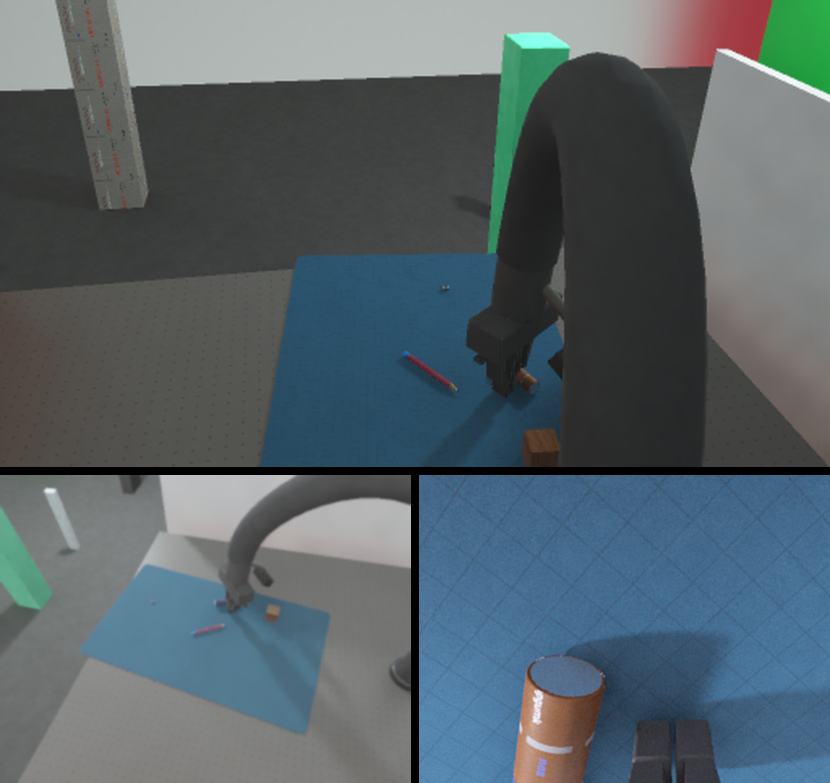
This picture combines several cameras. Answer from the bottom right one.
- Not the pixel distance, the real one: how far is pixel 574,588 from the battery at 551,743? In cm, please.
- I get 3.6cm.
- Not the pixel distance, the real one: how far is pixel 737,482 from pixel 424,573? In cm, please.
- I get 7.2cm.
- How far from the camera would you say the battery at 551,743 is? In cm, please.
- The battery at 551,743 sits about 10.2cm away.
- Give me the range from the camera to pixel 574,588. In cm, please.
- Roughly 10.4cm.
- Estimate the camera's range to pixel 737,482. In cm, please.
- Close to 9.1cm.
